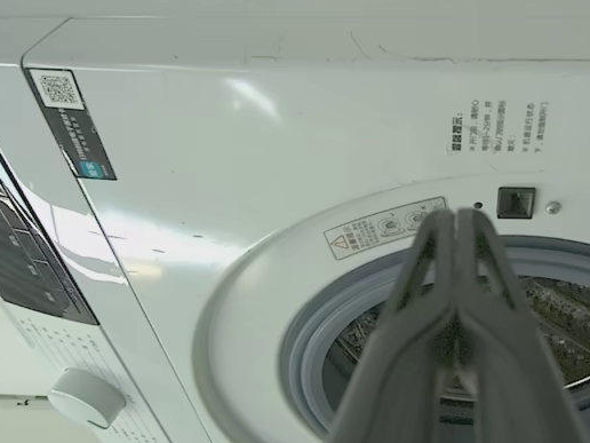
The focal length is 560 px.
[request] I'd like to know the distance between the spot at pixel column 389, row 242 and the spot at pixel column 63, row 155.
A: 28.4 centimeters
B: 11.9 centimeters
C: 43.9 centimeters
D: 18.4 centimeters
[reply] D
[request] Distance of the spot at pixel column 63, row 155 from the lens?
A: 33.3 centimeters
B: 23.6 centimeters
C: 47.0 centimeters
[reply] A
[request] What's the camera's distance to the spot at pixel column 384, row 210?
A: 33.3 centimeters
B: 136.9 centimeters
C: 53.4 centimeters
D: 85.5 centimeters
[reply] A
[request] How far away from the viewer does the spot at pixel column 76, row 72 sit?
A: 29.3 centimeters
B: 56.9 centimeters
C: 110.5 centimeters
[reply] A
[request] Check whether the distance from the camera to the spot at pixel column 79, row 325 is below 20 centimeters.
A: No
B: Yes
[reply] A
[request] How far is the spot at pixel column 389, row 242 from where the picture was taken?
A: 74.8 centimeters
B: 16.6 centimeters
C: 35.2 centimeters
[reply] C
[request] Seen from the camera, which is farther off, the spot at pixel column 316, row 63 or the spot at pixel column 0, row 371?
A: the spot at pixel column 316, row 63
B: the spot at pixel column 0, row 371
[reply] B
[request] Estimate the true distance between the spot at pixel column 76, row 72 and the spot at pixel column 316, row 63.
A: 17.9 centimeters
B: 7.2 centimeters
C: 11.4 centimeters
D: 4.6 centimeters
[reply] C
